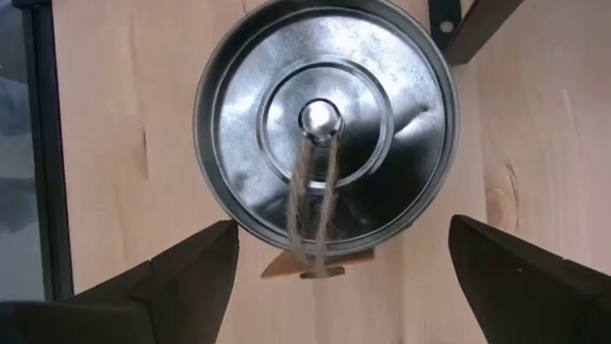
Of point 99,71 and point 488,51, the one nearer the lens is point 488,51.
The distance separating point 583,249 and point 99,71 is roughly 28 centimetres.
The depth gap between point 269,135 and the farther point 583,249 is 3 centimetres.
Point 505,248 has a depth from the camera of 8 centimetres.
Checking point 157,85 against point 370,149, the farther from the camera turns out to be point 157,85.
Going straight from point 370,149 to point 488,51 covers 9 centimetres.
